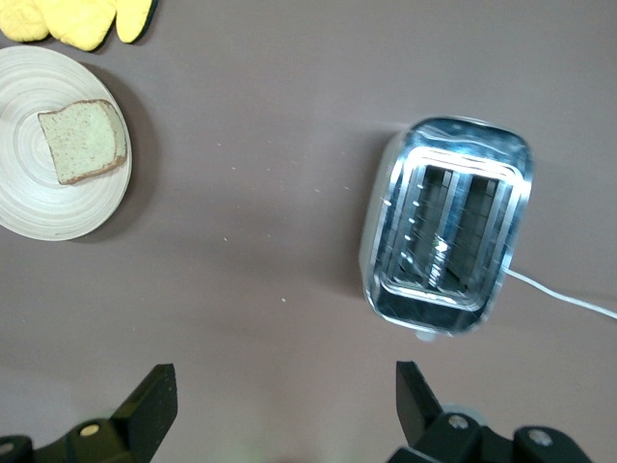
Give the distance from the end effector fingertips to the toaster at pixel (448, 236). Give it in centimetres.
Something like 30.6 cm.

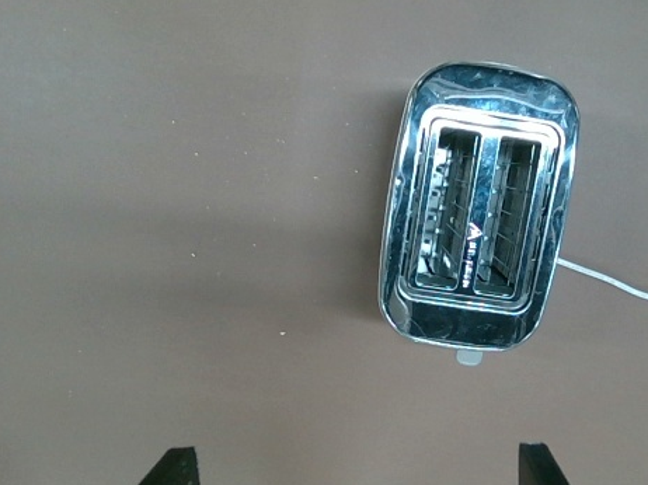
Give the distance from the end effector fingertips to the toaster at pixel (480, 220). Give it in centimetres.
Something like 32.1 cm.

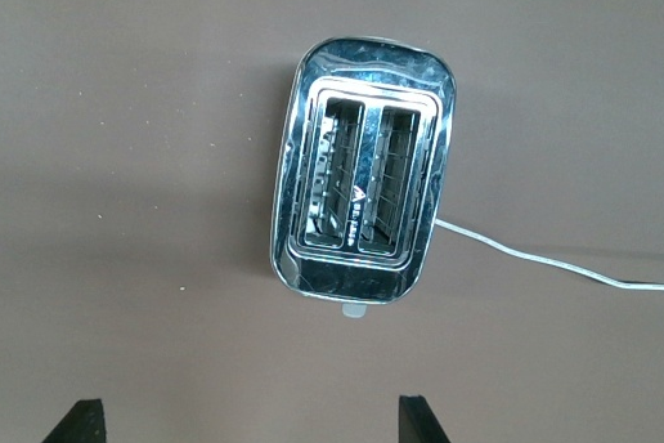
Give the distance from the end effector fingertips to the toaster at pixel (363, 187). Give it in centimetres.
Something like 31.9 cm.

